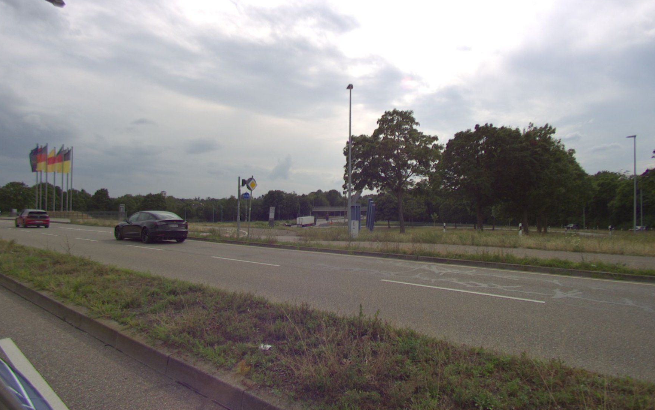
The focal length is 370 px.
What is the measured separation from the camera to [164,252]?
13.0 m

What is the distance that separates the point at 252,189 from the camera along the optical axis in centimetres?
1778

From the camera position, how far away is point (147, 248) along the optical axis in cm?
1452

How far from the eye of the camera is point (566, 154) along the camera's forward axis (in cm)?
4474

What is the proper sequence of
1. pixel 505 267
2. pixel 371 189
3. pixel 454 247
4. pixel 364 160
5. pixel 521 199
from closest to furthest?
pixel 505 267, pixel 454 247, pixel 364 160, pixel 371 189, pixel 521 199

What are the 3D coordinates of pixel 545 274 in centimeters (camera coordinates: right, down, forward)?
(539, 166, 951)

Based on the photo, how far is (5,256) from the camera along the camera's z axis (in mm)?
8678

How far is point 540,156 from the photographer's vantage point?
116ft

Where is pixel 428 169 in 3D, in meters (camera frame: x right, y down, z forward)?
(8.59, -2.93, 32.21)

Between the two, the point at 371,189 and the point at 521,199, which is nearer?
the point at 371,189

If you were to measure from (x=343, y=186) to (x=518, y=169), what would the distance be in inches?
637

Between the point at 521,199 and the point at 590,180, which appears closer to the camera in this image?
the point at 521,199

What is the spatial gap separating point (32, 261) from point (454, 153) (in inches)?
1376

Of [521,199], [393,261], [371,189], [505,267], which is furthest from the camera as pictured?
[521,199]

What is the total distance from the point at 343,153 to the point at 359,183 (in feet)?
18.9

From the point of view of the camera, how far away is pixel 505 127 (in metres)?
39.0

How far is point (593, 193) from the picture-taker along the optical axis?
5318cm

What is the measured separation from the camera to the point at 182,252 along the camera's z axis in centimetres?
1291

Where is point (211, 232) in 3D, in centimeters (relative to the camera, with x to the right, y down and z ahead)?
(-608, 141, 1938)

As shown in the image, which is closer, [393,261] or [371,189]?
[393,261]

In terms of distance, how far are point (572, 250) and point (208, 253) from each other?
494 inches

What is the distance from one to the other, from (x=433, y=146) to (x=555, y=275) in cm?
2223

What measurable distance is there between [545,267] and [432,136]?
2299 cm
